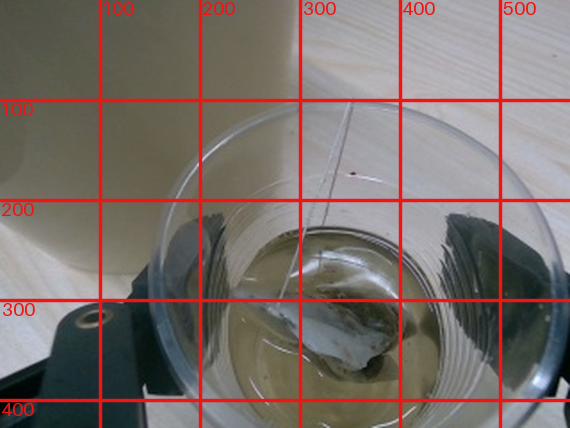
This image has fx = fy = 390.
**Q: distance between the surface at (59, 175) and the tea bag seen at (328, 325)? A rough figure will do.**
approximately 4 inches

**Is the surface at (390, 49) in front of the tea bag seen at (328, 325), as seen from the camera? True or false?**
false

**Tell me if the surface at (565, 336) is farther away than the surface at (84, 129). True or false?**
false

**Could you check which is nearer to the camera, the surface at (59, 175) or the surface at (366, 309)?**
the surface at (59, 175)

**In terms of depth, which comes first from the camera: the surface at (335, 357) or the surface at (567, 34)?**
the surface at (335, 357)

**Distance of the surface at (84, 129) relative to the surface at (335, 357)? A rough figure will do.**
approximately 4 inches

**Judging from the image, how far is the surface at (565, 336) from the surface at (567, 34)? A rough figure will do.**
approximately 11 inches

